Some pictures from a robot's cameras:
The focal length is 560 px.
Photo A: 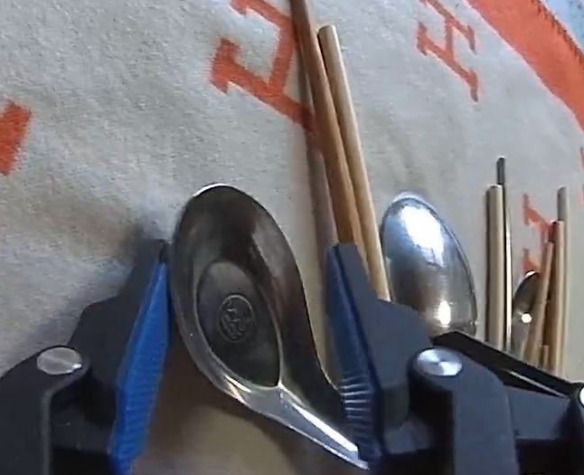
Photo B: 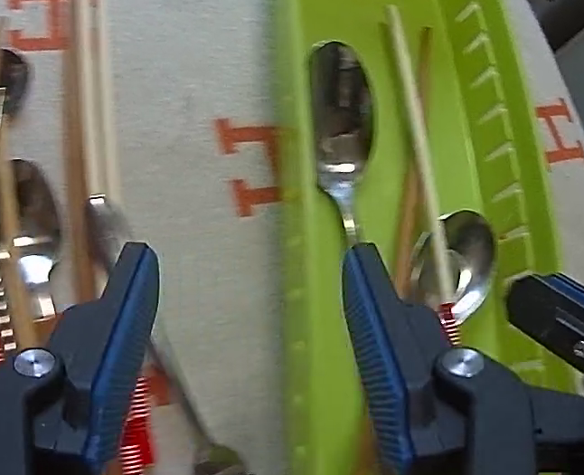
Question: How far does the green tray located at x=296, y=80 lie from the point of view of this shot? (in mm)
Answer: 201

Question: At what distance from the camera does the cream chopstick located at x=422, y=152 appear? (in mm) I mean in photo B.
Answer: 252

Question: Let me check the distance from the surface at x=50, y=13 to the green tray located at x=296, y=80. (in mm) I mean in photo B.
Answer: 123

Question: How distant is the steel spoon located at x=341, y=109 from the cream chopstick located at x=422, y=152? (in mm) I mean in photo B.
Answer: 47

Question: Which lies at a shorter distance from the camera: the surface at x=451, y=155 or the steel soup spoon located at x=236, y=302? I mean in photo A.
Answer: steel soup spoon located at x=236, y=302

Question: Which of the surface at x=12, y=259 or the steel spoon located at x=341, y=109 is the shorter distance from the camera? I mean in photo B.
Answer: surface at x=12, y=259

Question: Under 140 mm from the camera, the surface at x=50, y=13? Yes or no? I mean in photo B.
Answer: no

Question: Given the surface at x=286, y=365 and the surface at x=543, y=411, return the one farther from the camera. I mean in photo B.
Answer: surface at x=286, y=365

